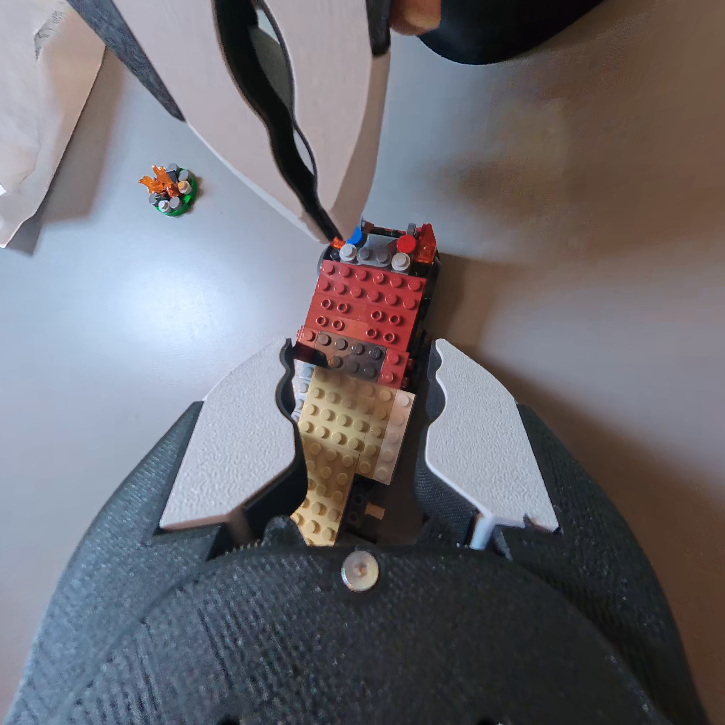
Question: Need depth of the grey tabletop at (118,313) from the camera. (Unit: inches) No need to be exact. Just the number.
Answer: 8

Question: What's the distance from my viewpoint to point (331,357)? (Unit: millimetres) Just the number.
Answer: 135

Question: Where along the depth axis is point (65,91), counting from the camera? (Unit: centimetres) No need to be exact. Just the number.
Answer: 22

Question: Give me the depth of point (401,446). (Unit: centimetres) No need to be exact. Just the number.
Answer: 14

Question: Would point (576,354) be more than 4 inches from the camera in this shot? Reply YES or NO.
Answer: YES

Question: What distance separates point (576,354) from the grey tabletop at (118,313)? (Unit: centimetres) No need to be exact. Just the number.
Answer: 27

